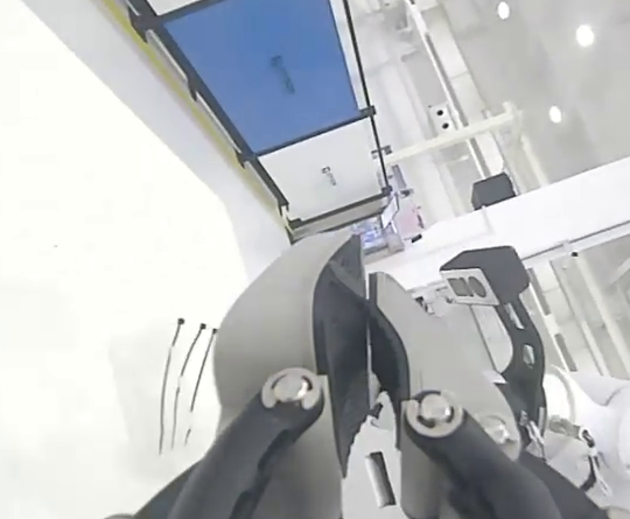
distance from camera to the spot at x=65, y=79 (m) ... 0.45
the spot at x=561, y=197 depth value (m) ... 2.87
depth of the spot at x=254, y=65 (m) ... 2.76
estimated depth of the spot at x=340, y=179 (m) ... 4.05
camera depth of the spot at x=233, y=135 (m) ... 3.28
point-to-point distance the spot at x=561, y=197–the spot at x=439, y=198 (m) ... 2.54
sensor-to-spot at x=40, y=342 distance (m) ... 0.32
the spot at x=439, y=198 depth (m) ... 5.39
